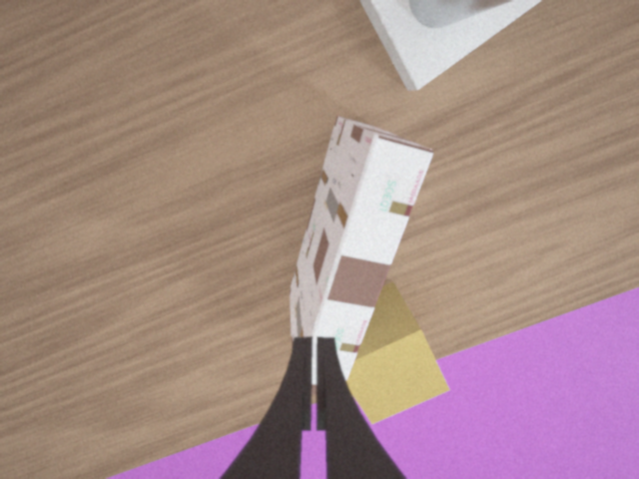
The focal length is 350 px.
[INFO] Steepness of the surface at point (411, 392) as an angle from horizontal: 0 deg
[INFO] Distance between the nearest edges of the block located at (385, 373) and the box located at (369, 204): 0.012m
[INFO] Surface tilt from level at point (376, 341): 90 deg
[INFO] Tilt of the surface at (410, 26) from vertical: 90 deg
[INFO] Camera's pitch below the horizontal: 66 deg
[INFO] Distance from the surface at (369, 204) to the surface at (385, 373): 0.099m
